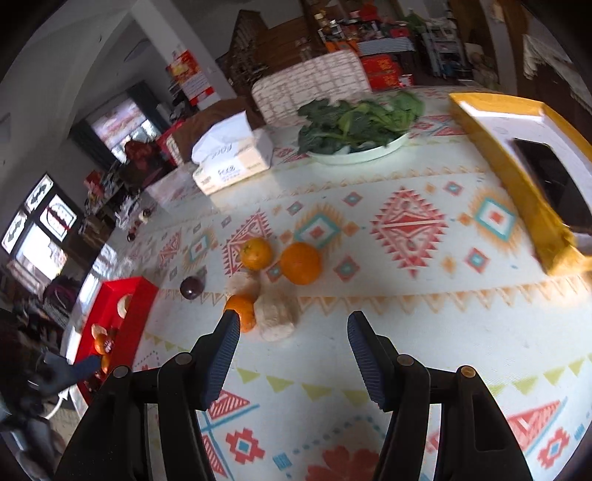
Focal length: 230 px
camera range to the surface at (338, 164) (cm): 28.2
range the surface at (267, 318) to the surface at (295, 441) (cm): 9.6
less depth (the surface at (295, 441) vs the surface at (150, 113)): surface at (295, 441)
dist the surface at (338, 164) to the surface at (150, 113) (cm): 720.5
